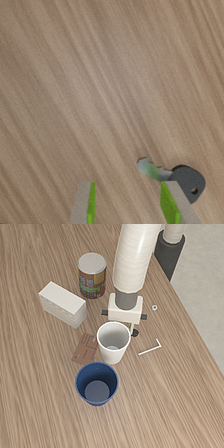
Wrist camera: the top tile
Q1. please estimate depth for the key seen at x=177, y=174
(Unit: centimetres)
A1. 12.7 centimetres

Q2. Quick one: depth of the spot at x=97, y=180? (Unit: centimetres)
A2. 13.0 centimetres

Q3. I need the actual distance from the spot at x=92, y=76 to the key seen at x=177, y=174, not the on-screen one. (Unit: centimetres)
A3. 7.1 centimetres

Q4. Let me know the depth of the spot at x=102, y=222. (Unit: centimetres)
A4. 13.4 centimetres

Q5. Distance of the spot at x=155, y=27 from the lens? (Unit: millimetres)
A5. 117 millimetres

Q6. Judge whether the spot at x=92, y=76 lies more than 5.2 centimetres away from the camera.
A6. yep

